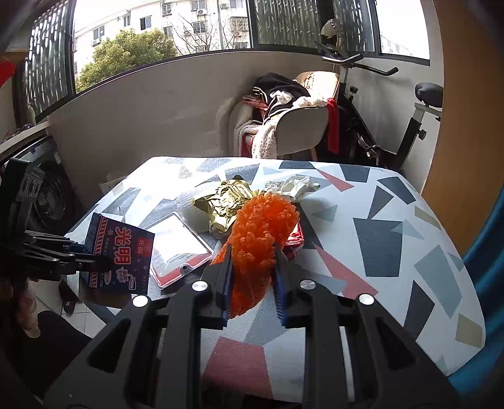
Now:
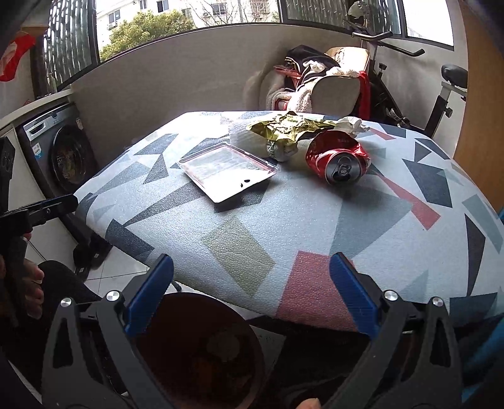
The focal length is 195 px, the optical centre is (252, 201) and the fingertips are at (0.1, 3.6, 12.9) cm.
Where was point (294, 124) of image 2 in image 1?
[230, 204]
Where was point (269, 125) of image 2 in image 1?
[210, 201]
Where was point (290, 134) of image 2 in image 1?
[224, 217]
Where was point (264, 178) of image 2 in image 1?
[199, 265]
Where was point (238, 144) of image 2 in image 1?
[185, 217]
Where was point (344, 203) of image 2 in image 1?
[270, 289]
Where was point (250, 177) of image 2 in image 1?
[187, 263]
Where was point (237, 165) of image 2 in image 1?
[180, 245]
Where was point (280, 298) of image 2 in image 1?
[205, 369]
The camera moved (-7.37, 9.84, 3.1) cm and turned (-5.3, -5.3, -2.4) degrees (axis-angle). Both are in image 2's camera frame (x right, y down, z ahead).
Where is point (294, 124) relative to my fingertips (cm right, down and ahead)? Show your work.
In image 1: (230, 204)
Lens distortion: too large to triangulate
Estimated depth ≈ 29.0 cm
Right of the camera ≈ 6.9 cm
Down from the camera ≈ -12.5 cm
Offset = (right, down, depth) - fingertips = (6.9, -12.5, 29.0) - (0.1, 3.6, 12.9) = (6.8, -16.1, 16.1) cm
Between the fingers? no
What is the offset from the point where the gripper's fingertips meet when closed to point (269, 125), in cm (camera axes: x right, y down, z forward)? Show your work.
In image 1: (210, 201)
Lens distortion: too large to triangulate
Estimated depth ≈ 32.7 cm
Right of the camera ≈ 3.1 cm
Down from the camera ≈ -13.7 cm
Offset = (right, down, depth) - fingertips = (3.1, -13.7, 32.7) - (0.1, 3.6, 12.9) = (3.0, -17.3, 19.8) cm
Between the fingers? no
